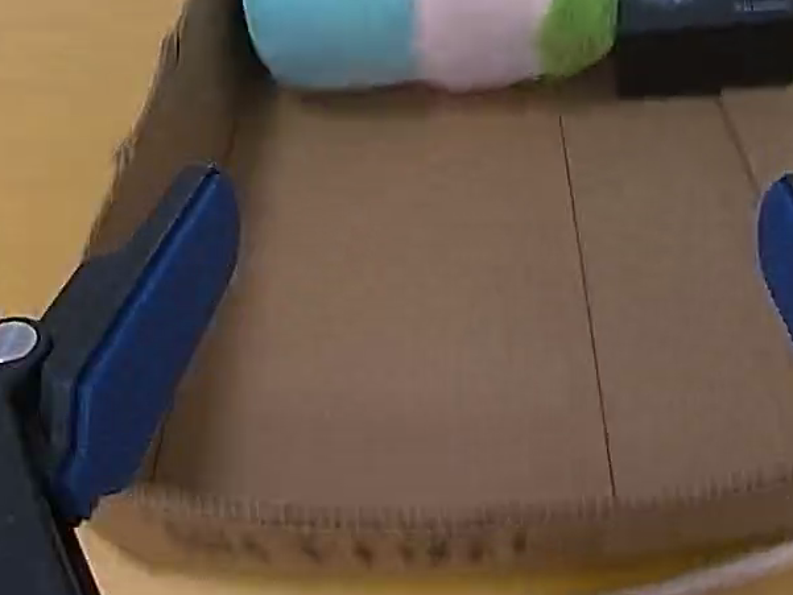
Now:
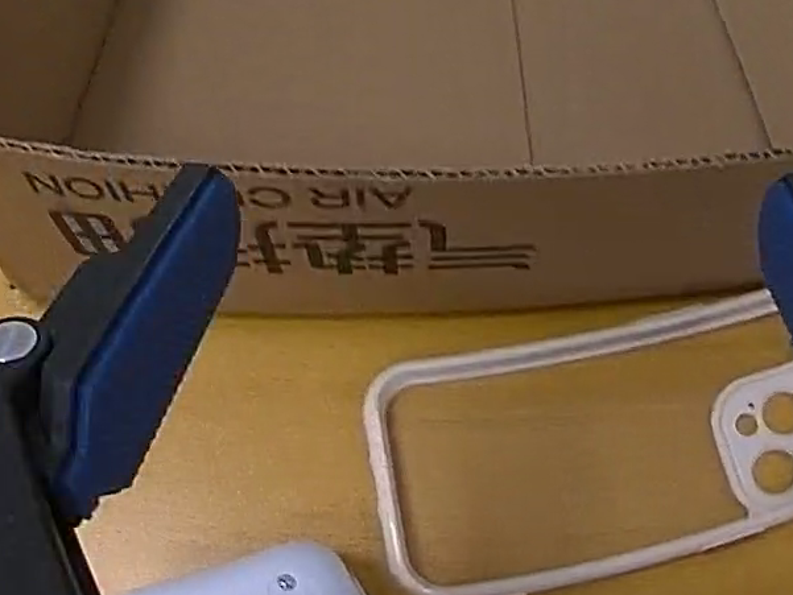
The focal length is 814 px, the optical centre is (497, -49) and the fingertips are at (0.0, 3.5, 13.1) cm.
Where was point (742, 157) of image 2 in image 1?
out of view
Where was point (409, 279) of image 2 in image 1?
[492, 563]
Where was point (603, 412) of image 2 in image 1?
out of view
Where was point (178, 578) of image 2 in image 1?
out of view
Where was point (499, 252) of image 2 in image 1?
[575, 538]
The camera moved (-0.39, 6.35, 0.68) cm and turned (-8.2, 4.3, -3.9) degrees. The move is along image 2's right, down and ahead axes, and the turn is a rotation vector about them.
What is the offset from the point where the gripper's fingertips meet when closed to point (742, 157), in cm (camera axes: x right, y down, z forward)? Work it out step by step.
Same point in image 1: out of view, so can't triangulate
Depth: about 18.3 cm
Right of the camera: about 5.8 cm
Down from the camera: about 4.9 cm
From the fingertips = (right, down, depth) - fingertips = (5.8, 4.9, 18.3) - (0.0, 3.5, 13.1) = (5.8, 1.4, 5.2) cm
Between the fingers? no
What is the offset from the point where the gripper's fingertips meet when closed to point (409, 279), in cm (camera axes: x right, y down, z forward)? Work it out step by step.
Same point in image 1: (492, 563)
Lens distortion: too large to triangulate
Depth: about 20.9 cm
Right of the camera: about -2.4 cm
Down from the camera: about 9.0 cm
From the fingertips = (right, down, depth) - fingertips = (-2.4, 9.0, 20.9) - (0.0, 3.5, 13.1) = (-2.4, 5.5, 7.8) cm
Between the fingers? no
